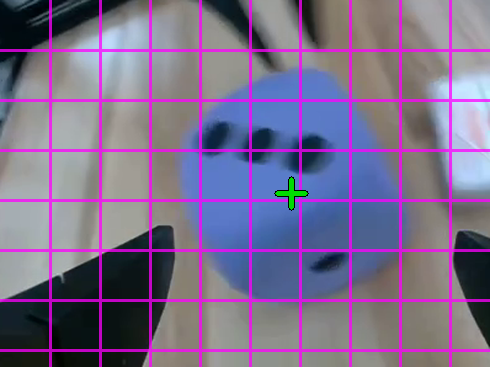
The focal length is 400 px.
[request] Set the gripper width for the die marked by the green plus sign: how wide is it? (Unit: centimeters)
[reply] 7.5 cm
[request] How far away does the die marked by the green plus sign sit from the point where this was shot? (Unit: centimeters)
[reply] 14.2 cm
